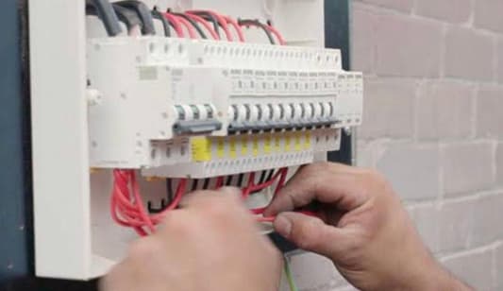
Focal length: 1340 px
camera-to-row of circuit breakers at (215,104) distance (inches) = 40.6
